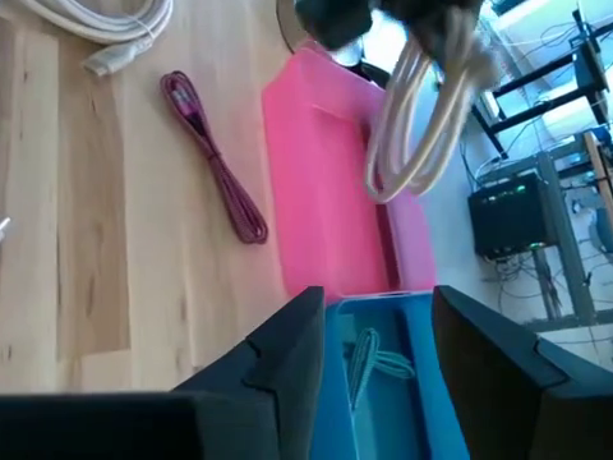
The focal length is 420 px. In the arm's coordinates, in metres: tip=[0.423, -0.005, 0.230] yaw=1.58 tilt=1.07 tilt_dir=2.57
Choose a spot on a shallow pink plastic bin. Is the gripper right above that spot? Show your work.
Shallow pink plastic bin: pixel (355, 243)
Going straight down, the gripper lands at: (94, 379)
Offset right in the image ≈ 0.247 m
Offset up in the image ≈ 0.178 m
Image right, in the arm's axes = (cos(yaw), sin(yaw)) = (cos(1.58), sin(1.58)) = (-0.009, 1.000)
Image up, in the arm's axes = (-sin(yaw), cos(yaw)) = (-1.000, -0.009)
Move = offset right * image right + offset up * image up = 0.247 * (-0.009, 1.000) + 0.178 * (-1.000, -0.009) = (-0.180, 0.245) m
Goal = tip + move = (0.423, -0.005) + (-0.180, 0.245) = (0.243, 0.240) m
Distance to move = sqrt((-0.180)^2 + 0.245^2) = 0.304 m
Lined up (within 0.02 m)? 0.304 >= 0.02, so no
